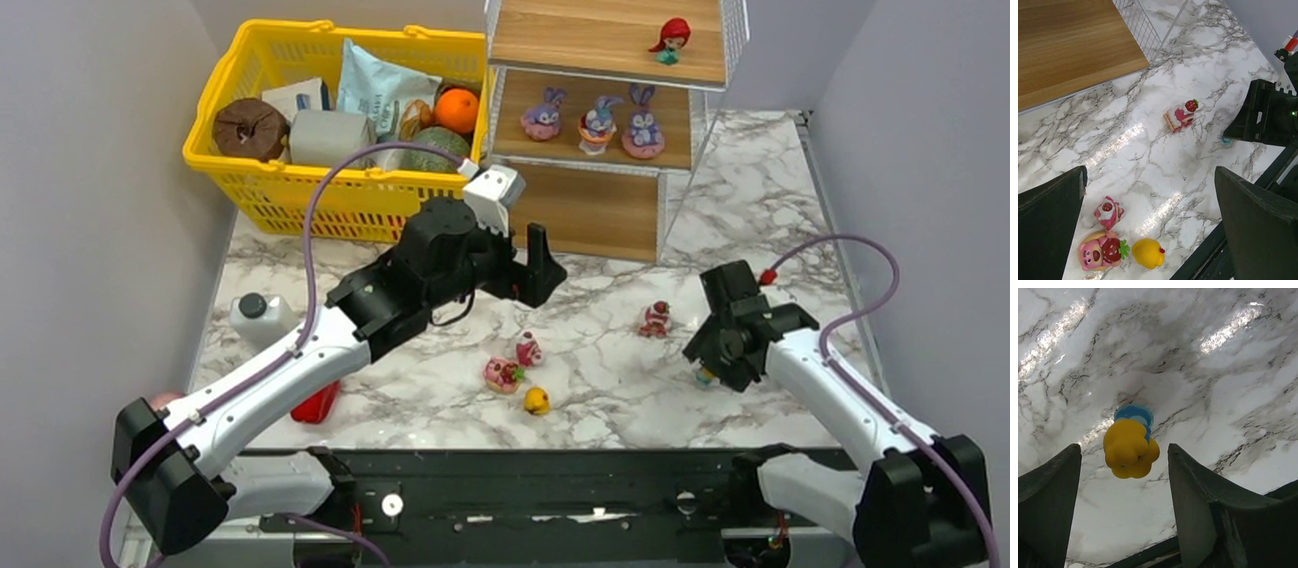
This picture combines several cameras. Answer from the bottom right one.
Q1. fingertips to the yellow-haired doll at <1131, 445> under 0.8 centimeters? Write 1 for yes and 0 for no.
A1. 0

